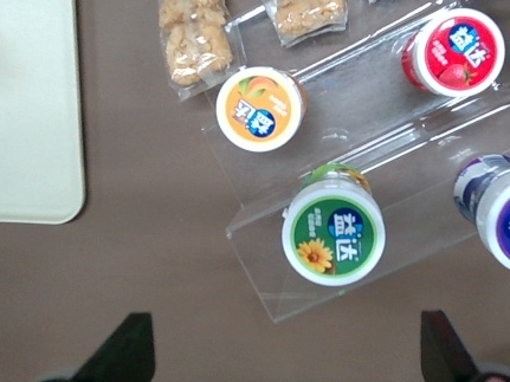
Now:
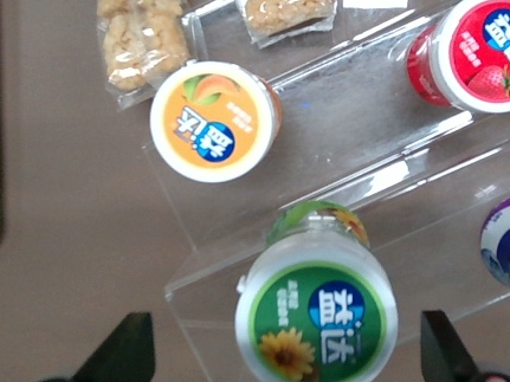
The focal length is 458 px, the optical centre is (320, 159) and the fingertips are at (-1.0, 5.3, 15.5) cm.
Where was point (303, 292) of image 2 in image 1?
[324, 215]
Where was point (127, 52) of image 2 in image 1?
[184, 55]
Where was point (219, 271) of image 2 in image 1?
[264, 216]
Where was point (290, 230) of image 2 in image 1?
[315, 181]
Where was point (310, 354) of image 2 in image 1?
[329, 254]
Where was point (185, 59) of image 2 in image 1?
[230, 60]
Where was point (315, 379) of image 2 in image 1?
[333, 270]
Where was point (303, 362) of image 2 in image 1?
[325, 260]
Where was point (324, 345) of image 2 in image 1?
[338, 249]
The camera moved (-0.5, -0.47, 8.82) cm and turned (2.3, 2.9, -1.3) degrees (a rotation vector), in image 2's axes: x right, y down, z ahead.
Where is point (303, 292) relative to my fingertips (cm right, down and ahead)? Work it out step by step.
Match in image 1: (324, 215)
Lens distortion: small
Corrected for the turn = (324, 215) rotated by (-2.3, -2.9, 1.3) degrees = (299, 234)
Disparity in y = 234 - 292 = -58 px
Pixels from centre = 234 - 159 = 75 px
Depth = (focal length * move down - pixels from centre * move ahead) / disparity = (458 * (-0.47) - 75 * 8.82) / (-58) = (-215.26 - 661.5) / (-58) = -876.76 / (-58) = 15.1 cm
Right of the camera = (x - centre x) * depth / focal length = (303 - 320) * 15.1 / 458 = -0.6 cm
Down from the camera = (y - centre y) * depth / focal length = (292 - 159) * 15.1 / 458 = 4.4 cm
From the fingertips = (right, down, depth) - fingertips = (-0.6, 4.4, 15.1) - (-1.0, 5.3, 15.5) = (0.4, -0.9, -0.4) cm
Between the fingers? yes
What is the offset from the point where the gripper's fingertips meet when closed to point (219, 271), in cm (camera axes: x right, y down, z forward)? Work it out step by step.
Match in image 1: (264, 216)
Lens distortion: small
Corrected for the turn = (264, 216) rotated by (-2.3, -2.9, 1.3) degrees = (238, 234)
Disparity in y = 234 - 271 = -37 px
Pixels from centre = 234 - 159 = 75 px
Depth = (focal length * move down - pixels from centre * move ahead) / disparity = (458 * (-0.47) - 75 * 8.82) / (-37) = (-215.26 - 661.5) / (-37) = -876.76 / (-37) = 23.7 cm
Right of the camera = (x - centre x) * depth / focal length = (219 - 320) * 23.7 / 458 = -5.2 cm
Down from the camera = (y - centre y) * depth / focal length = (271 - 159) * 23.7 / 458 = 5.8 cm
From the fingertips = (right, down, depth) - fingertips = (-5.2, 5.8, 23.7) - (-1.0, 5.3, 15.5) = (-4.2, 0.5, 8.2) cm
Between the fingers? no
